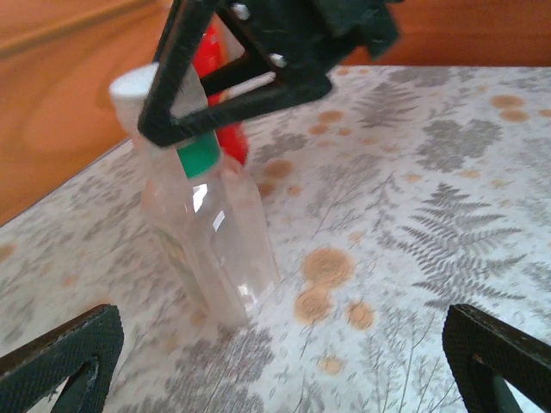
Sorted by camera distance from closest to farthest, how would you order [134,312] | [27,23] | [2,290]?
1. [134,312]
2. [2,290]
3. [27,23]

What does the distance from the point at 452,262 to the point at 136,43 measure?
0.64 m

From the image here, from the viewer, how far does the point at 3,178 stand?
0.49 m

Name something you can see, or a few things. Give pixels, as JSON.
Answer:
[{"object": "slim clear bottle", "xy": [215, 241]}]

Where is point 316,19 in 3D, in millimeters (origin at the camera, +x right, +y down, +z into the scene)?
(15, -68, 121)

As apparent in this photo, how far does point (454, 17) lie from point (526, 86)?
0.18 meters

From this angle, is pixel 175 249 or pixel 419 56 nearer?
pixel 175 249

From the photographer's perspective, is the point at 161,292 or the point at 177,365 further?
the point at 161,292

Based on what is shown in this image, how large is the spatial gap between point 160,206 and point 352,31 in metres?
0.13

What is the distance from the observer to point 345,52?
0.443ft

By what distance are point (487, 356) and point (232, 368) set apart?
0.21 metres

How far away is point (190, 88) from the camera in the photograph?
147 mm

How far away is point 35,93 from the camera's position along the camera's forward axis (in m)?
0.51

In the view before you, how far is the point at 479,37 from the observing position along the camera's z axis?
56.4cm

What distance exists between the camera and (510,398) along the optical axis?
7.8cm

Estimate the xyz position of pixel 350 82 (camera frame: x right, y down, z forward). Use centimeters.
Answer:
(13.4, -22.1, 59.9)

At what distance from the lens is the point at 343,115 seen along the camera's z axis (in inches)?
20.09

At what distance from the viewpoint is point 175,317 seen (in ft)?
0.96
